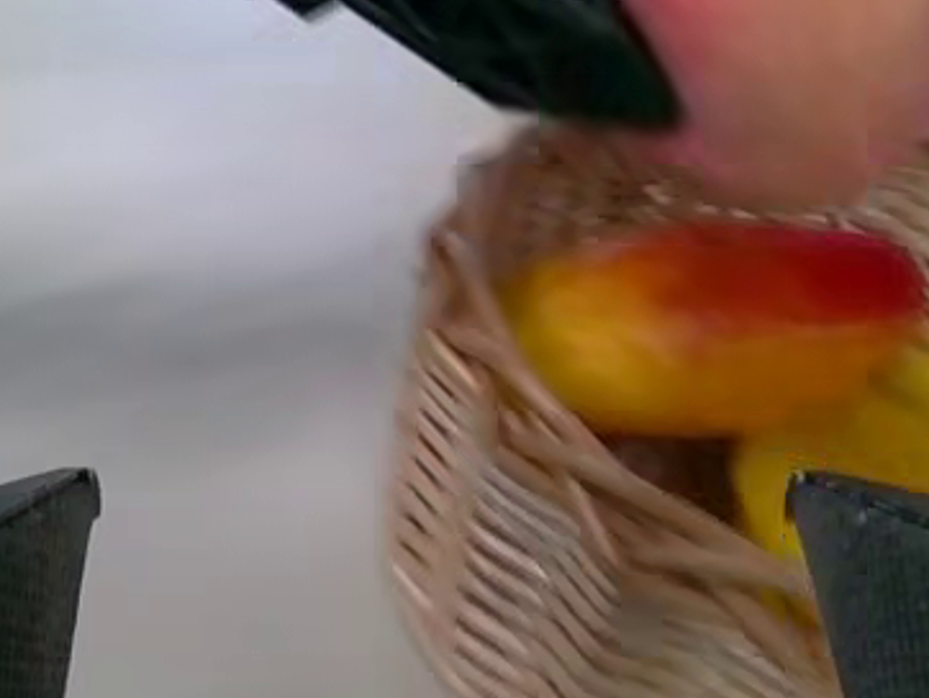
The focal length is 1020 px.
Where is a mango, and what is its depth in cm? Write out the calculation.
Location: (709, 327)
Opposite edges: (713, 221), (713, 434)
Size in the image = 434 - 221 = 213 px
True size: about 4.9 cm
Depth = focal length * true size / size in the image = 1020 * 4.9 / 213 = 23.5 cm
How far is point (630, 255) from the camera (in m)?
0.23
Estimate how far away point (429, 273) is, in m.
0.22
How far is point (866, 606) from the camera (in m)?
0.09
